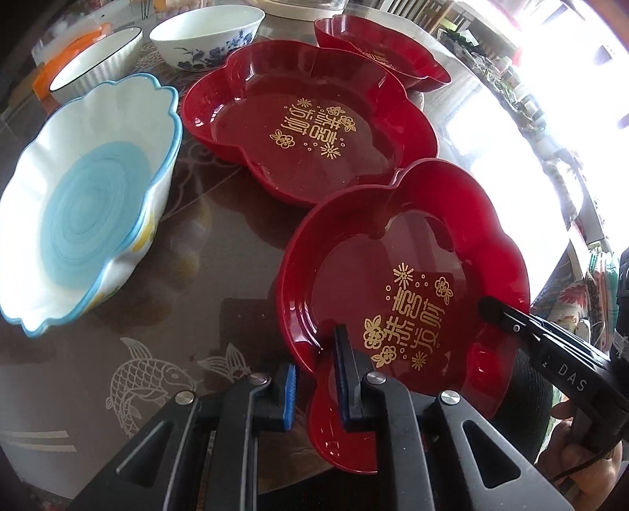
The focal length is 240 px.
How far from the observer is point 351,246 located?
0.137 metres

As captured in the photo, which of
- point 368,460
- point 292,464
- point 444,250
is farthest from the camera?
point 444,250

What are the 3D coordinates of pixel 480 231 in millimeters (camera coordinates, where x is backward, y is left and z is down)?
(-137, -111, -26)

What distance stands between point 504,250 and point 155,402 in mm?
251

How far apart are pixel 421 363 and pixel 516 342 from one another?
72mm

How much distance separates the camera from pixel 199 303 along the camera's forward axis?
0.126 m

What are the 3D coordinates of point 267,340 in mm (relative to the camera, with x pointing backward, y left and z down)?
(-132, 29, 40)

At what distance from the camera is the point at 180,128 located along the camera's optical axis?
0.290 ft

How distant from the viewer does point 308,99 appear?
16.9 cm

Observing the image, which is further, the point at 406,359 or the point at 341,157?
the point at 341,157

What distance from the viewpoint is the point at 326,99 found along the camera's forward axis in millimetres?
174

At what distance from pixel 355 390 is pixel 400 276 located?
8.3cm

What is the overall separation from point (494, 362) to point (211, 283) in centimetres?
19.6

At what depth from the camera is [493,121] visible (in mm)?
281

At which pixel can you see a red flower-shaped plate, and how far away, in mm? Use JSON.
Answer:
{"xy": [400, 283], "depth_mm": 140}

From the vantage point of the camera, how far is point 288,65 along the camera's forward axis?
154mm

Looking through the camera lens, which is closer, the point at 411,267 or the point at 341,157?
the point at 411,267

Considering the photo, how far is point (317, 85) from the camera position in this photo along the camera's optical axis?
6.69 inches
